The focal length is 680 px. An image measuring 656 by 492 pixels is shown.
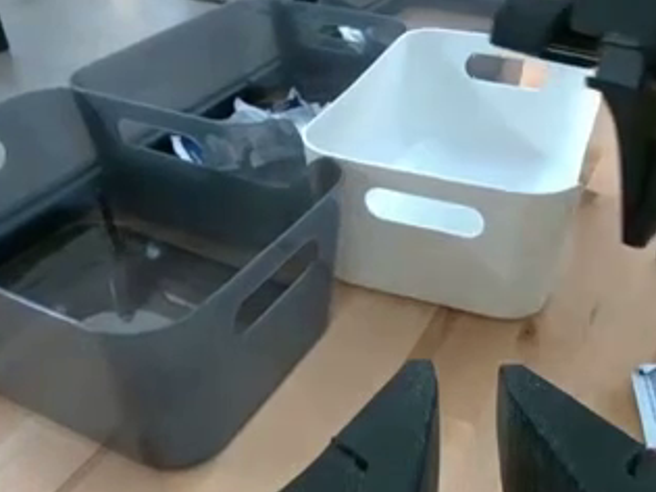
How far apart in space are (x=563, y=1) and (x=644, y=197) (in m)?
0.099

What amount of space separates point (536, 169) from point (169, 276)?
25.9cm

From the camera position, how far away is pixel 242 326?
11.32 inches

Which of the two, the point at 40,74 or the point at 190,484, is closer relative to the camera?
the point at 190,484

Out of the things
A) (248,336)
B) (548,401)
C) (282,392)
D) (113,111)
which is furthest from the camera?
(113,111)

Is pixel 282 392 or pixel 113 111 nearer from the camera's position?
pixel 282 392

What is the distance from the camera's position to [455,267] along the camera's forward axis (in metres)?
0.341

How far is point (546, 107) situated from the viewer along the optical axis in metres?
0.463

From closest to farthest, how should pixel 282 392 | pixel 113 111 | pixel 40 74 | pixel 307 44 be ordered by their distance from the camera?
pixel 282 392 → pixel 113 111 → pixel 307 44 → pixel 40 74

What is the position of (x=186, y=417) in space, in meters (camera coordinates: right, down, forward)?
(-0.055, 0.068, 0.271)

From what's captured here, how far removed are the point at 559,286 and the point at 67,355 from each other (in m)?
0.252

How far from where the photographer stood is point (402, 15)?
67.6 cm

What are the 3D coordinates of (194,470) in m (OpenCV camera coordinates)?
(-0.055, 0.094, 0.288)

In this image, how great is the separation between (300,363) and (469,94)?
10.06 inches

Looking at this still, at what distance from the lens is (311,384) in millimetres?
323

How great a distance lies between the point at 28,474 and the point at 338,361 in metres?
0.141

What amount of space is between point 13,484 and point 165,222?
0.579 ft

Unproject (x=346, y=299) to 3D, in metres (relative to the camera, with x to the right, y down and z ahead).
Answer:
(0.011, 0.029, 0.372)

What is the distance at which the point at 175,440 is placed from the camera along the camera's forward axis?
0.910 ft

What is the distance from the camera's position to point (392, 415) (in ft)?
0.274

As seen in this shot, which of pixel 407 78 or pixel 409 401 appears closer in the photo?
pixel 409 401

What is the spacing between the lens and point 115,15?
3454 mm

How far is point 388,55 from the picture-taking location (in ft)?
1.469
